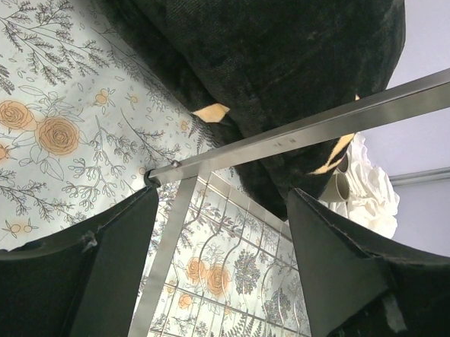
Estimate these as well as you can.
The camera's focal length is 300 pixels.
What is the depth value of the rack bar at (442, 90)?
A) 0.588 m B) 0.144 m C) 0.290 m
Answer: B
Sideways move to line up with the rack bar at (442, 90), please.
A) 0.110 m right B) 0.110 m left
Answer: A
